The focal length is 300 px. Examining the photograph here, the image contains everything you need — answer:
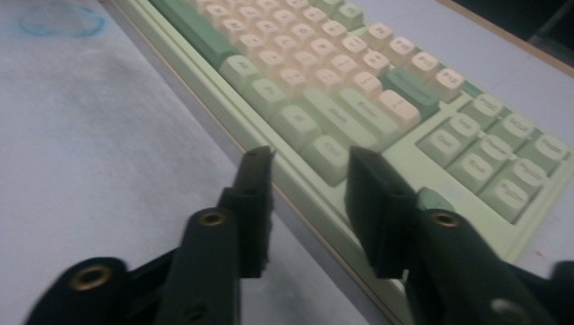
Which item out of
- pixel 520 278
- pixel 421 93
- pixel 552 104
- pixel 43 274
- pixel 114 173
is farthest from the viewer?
pixel 552 104

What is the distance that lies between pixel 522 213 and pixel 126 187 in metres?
0.188

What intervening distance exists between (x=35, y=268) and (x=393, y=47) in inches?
8.61

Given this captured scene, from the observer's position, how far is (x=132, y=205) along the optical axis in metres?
0.134

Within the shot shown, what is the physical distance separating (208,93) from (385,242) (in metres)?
0.125

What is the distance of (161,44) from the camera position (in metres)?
0.188

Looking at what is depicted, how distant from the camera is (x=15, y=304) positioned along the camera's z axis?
104mm

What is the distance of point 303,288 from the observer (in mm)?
127

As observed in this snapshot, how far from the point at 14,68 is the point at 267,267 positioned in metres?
0.180

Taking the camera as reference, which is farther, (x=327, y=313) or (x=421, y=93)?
(x=421, y=93)

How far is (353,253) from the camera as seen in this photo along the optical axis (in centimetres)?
12.6

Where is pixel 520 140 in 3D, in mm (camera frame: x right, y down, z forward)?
(129, -12, 165)

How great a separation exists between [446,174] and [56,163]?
188 millimetres

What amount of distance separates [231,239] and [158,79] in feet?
0.510

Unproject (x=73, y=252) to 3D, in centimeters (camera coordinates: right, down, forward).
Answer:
(-8.4, 3.6, 11.7)

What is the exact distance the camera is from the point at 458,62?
286 mm

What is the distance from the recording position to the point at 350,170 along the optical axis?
0.105 metres

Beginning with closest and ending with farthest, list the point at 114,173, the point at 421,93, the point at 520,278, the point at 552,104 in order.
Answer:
the point at 520,278, the point at 114,173, the point at 421,93, the point at 552,104

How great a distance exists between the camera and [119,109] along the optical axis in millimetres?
165

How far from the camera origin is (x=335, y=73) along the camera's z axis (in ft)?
0.576

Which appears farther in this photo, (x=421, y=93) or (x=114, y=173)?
(x=421, y=93)

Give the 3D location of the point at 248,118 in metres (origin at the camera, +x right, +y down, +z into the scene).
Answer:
(-0.020, -0.022, 0.153)

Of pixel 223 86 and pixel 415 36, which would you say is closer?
pixel 223 86
